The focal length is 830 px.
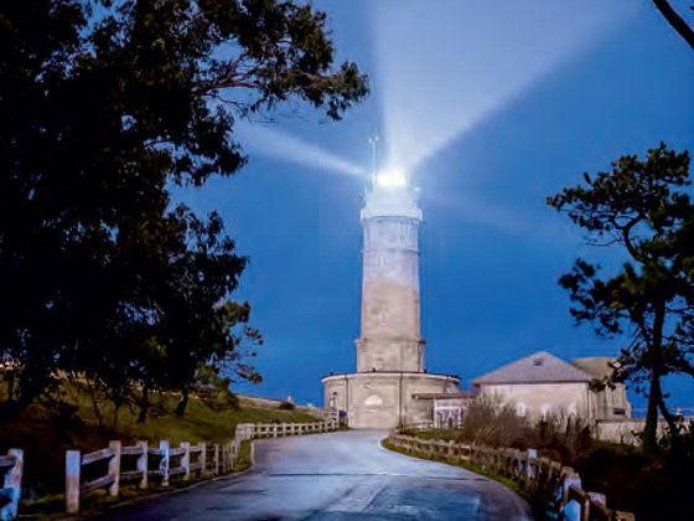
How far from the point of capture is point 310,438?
48.6m

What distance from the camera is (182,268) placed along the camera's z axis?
55.9 feet

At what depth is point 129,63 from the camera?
14.5 m

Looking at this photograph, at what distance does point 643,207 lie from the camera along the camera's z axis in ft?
79.0

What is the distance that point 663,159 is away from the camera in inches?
917

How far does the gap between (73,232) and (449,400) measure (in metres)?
54.3

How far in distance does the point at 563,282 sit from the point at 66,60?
16.5 m

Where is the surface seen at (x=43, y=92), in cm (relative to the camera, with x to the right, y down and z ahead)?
(-486, -270, 1356)

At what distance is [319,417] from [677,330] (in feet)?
155

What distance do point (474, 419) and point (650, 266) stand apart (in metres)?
13.0

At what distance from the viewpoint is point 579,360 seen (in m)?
68.9

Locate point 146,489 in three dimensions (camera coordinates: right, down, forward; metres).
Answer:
(-3.94, 4.52, 16.54)

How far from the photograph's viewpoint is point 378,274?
248 ft

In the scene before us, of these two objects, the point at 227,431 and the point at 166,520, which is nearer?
the point at 166,520

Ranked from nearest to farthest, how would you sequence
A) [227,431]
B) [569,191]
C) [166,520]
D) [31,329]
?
[166,520] < [31,329] < [569,191] < [227,431]

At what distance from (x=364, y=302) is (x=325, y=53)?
59.1 m

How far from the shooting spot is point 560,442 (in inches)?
916

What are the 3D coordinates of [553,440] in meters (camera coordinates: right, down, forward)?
(5.95, 5.20, 23.55)

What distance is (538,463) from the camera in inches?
683

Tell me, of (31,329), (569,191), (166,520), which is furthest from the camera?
(569,191)

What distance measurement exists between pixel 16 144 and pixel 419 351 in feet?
203

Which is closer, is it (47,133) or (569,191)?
(47,133)

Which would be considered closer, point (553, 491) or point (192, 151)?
point (553, 491)
